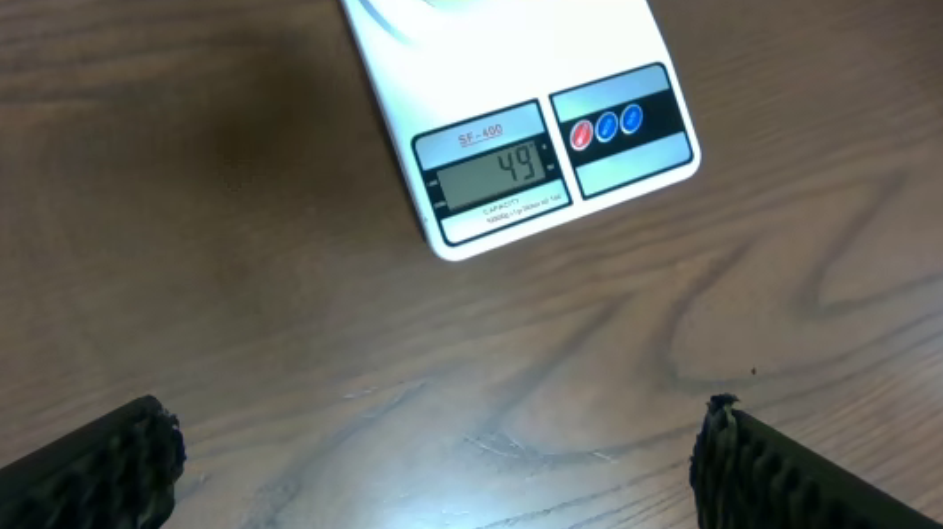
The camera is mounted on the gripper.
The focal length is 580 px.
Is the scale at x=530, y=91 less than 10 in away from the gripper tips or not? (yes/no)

yes

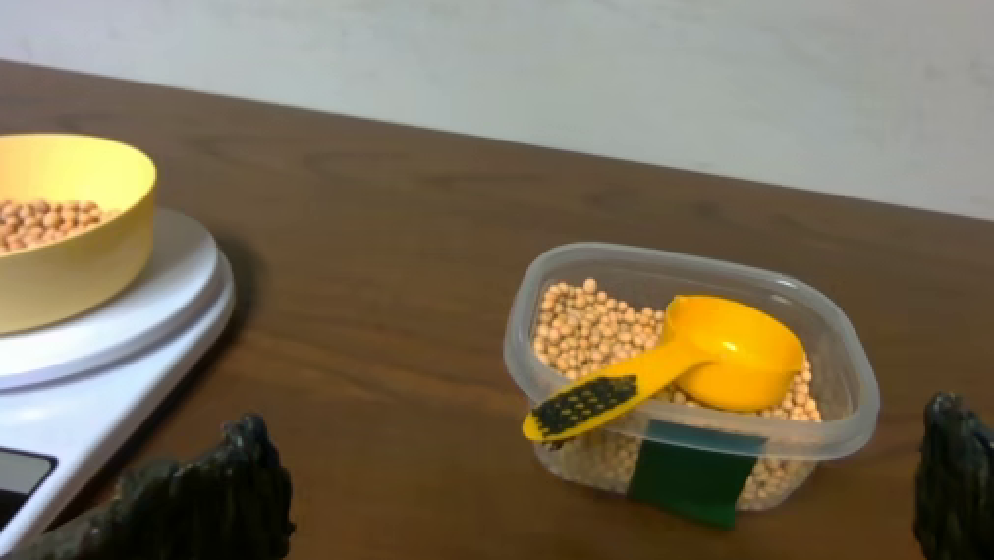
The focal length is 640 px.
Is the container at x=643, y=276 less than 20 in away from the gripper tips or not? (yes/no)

yes

